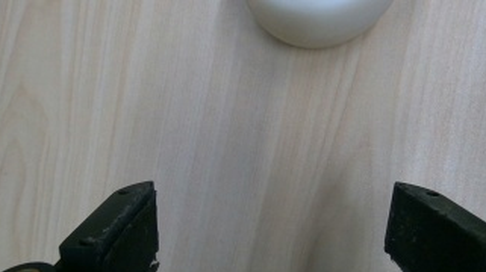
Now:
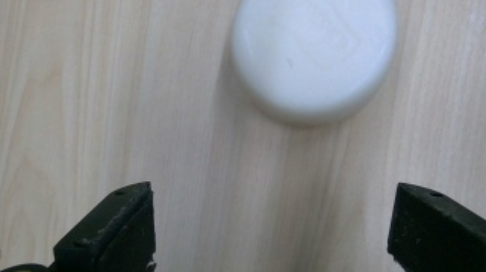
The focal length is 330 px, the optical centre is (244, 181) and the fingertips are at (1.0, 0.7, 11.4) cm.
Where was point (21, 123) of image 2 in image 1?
[19, 49]
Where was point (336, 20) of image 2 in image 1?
out of view
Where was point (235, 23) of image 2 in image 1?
out of view
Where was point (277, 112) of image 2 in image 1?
[283, 24]
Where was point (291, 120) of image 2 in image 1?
[297, 37]
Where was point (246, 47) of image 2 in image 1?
out of view
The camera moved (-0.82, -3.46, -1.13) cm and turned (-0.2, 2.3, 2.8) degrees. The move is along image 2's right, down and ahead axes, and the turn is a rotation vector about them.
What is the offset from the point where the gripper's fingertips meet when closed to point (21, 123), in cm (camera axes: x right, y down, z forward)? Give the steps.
Match in image 1: (19, 49)
Lens distortion: small
Corrected for the turn = (19, 49) rotated by (0.2, -2.3, -2.8) degrees = (-8, 56)
Disparity in y = 56 - 123 = -67 px
Pixels from centre = 56 - 181 = -125 px
Depth = (focal length · move down - pixels from centre · move ahead) / disparity = (330 · (-3.46) - (-125) · (-1.13)) / (-67) = (-1141.8 - 141.25) / (-67) = -1283.05 / (-67) = 19.1 cm
Right of the camera = (x - centre x) · depth / focal length = (21 - 244) · 19.1 / 330 = -12.9 cm
Down from the camera = (y - centre y) · depth / focal length = (123 - 181) · 19.1 / 330 = -3.4 cm
Offset = (right, down, depth) - fingertips = (-12.9, -3.4, 19.1) - (1.0, 0.7, 11.4) = (-13.9, -4.1, 7.7) cm
Between the fingers? no
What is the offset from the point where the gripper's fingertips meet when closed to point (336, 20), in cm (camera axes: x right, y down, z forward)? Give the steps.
Match in image 1: out of view, so can't triangulate
Depth ≈ 12.1 cm
Right of the camera = (x - centre x) · depth / focal length = (336 - 244) · 12.1 / 330 = 3.4 cm
Down from the camera = (y - centre y) · depth / focal length = (20 - 181) · 12.1 / 330 = -5.9 cm
Offset = (right, down, depth) - fingertips = (3.4, -5.9, 12.1) - (1.0, 0.7, 11.4) = (2.4, -6.6, 0.7) cm
Between the fingers? no
